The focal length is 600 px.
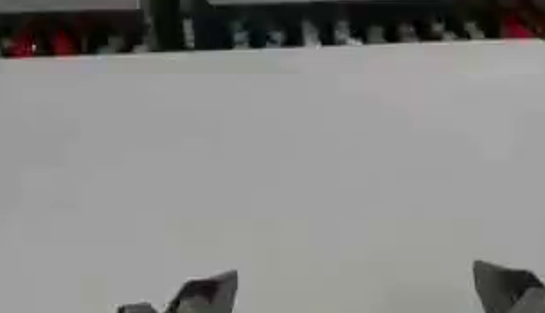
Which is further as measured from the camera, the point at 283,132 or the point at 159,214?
the point at 283,132

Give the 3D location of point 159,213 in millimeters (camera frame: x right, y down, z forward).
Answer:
(-73, 37, 406)

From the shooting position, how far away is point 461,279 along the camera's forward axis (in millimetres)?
331

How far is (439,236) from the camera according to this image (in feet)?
1.199

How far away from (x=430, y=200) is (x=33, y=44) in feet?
3.457

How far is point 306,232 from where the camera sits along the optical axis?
14.90 inches

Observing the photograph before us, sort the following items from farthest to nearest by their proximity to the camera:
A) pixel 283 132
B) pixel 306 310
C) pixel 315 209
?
pixel 283 132 → pixel 315 209 → pixel 306 310

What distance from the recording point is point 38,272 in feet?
1.190

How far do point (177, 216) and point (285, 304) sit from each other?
110 mm

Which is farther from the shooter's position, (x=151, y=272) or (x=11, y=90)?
(x=11, y=90)

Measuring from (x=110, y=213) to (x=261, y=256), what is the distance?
113mm

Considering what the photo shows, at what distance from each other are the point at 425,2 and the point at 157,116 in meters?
0.953

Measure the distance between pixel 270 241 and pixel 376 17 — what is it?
103.3 cm

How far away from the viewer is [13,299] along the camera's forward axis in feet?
1.132

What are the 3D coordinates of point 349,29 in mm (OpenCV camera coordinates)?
(172, -277, 1294)

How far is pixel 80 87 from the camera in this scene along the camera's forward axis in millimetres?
586

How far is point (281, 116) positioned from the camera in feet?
1.693

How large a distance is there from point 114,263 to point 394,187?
190 mm

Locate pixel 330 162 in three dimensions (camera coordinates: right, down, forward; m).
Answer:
(0.044, 0.005, 0.448)

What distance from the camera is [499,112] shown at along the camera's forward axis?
502 mm

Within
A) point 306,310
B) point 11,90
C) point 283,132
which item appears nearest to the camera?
point 306,310

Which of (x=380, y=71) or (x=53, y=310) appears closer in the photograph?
(x=53, y=310)

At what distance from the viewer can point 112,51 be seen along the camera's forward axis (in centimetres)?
127.7
